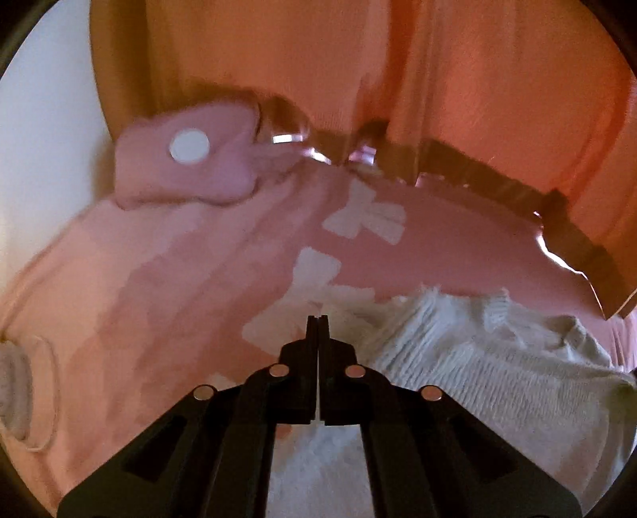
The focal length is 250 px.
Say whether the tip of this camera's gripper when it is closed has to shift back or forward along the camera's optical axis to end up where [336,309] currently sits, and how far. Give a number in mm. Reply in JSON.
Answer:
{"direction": "forward", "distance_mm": 63}

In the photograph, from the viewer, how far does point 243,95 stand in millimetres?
236

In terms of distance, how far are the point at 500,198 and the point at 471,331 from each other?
0.256 meters

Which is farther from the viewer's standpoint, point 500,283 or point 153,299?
point 500,283

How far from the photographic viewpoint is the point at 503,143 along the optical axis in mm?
226

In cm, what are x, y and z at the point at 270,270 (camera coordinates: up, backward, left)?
(-0.8, -21.8, 4.4)

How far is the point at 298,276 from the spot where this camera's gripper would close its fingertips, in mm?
89

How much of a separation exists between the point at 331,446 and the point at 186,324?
0.140 metres

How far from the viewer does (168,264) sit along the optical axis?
20.7 centimetres

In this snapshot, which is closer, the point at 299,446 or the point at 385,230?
the point at 299,446

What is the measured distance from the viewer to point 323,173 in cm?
32.2

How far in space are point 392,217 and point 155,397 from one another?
0.985 feet

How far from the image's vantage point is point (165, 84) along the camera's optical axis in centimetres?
21.9

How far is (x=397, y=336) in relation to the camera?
0.543 feet

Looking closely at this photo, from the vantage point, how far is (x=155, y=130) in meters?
0.223

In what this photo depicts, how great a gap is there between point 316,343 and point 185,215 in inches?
9.35

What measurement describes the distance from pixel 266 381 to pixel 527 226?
0.455m

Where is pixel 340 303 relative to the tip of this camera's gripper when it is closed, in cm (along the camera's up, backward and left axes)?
(0.0, -6.7, -1.8)

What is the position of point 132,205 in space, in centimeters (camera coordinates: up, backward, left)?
(7.6, -25.6, 25.5)

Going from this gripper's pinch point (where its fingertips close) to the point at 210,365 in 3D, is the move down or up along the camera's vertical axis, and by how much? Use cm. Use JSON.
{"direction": "down", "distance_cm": 4.1}

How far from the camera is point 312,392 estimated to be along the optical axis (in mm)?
74

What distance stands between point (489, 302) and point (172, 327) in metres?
0.285

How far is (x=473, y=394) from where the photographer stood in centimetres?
13.6

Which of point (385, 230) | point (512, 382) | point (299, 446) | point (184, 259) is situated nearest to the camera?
point (299, 446)

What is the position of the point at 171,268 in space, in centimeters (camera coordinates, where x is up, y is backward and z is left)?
(-0.7, -20.4, 14.2)

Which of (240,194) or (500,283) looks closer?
(500,283)

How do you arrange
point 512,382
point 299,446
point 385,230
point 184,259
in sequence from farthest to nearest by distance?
1. point 385,230
2. point 184,259
3. point 512,382
4. point 299,446
